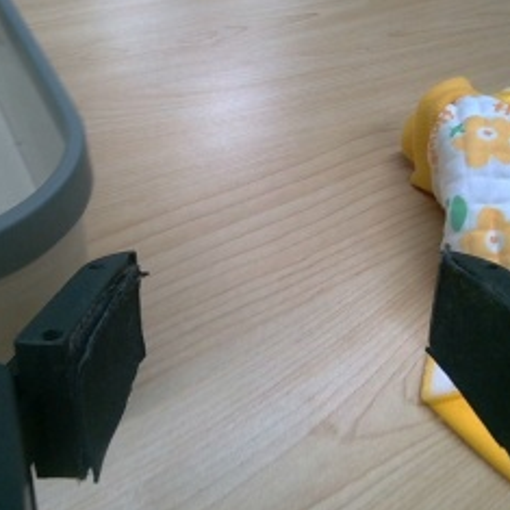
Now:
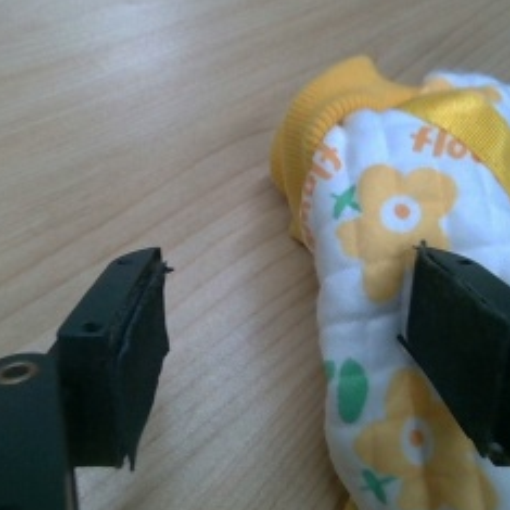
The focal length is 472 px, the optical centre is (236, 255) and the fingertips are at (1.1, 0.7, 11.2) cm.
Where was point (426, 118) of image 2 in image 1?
[502, 99]
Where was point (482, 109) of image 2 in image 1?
out of view
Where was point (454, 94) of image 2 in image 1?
out of view
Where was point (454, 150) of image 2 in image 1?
out of view
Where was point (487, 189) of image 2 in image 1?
out of view
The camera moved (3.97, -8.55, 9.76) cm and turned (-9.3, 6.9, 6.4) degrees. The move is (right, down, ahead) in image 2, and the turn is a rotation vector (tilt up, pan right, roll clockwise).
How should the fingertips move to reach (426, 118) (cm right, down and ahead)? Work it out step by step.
In image 1: (502, 99)
Lens distortion: small
With the camera's turn undone = (502, 99) rotated by (9.3, -6.9, -6.4) degrees = (425, -6)
Parallax in y = -6 - 118 = -124 px
Pixels from centre = -6 - 255 = -261 px
Depth = (focal length × move down - pixels from centre × move ahead) / parallax = (472 × (-8.55) - (-261) × 9.76) / (-124) = (-4035.6 - (-2547.36)) / (-124) = -1488.24 / (-124) = 12.0 cm
Right of the camera = (x - centre x) × depth / focal length = (426 - 236) × 12.0 / 472 = 4.8 cm
Down from the camera = (y - centre y) × depth / focal length = (118 - 255) × 12.0 / 472 = -3.5 cm
From the fingertips = (right, down, depth) - fingertips = (4.8, -3.5, 12.0) - (1.1, 0.7, 11.2) = (3.7, -4.2, 0.8) cm
Is that point where the fingertips would close? no
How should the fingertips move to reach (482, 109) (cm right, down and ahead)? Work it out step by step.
In image 1: out of view, so can't triangulate
Depth by eye ≈ 11.9 cm
Right of the camera = (x - centre x) × depth / focal length = (482 - 236) × 11.9 / 472 = 6.2 cm
Down from the camera = (y - centre y) × depth / focal length = (109 - 255) × 11.9 / 472 = -3.7 cm
From the fingertips = (right, down, depth) - fingertips = (6.2, -3.7, 11.9) - (1.1, 0.7, 11.2) = (5.1, -4.4, 0.7) cm
Is that point where the fingertips would close? no
